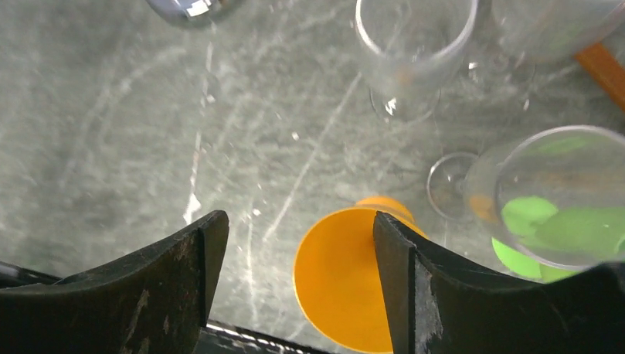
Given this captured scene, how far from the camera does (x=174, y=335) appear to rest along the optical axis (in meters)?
0.093

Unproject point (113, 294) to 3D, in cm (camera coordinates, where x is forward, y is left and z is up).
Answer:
(6.6, 3.9, -2.3)

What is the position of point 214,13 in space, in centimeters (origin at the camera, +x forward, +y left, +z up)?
(37.8, 11.1, 18.5)

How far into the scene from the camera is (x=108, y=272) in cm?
8.0

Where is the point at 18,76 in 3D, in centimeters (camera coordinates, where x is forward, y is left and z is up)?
(45.6, 40.4, 13.7)

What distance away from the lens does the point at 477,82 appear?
321 mm

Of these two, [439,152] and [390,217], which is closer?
[390,217]

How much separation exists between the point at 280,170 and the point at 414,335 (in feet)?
0.950

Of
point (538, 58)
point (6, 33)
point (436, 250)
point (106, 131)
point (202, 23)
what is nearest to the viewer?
point (436, 250)

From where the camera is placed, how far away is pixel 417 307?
8.6 cm

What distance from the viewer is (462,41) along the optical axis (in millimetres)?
164

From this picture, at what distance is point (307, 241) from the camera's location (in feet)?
0.632

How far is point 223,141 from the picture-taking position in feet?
1.259

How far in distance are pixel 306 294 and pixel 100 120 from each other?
37.9 centimetres

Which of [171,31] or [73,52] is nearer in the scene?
[171,31]

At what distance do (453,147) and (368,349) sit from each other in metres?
0.217

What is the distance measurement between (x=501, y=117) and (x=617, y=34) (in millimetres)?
113

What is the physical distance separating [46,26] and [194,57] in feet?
0.757

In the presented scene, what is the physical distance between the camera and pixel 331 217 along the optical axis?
192 mm

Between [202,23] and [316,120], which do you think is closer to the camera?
[316,120]

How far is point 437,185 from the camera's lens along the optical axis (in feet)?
1.080

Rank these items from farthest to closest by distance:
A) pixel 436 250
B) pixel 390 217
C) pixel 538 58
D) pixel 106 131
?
pixel 106 131 → pixel 538 58 → pixel 390 217 → pixel 436 250

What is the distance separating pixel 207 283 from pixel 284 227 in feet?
0.806
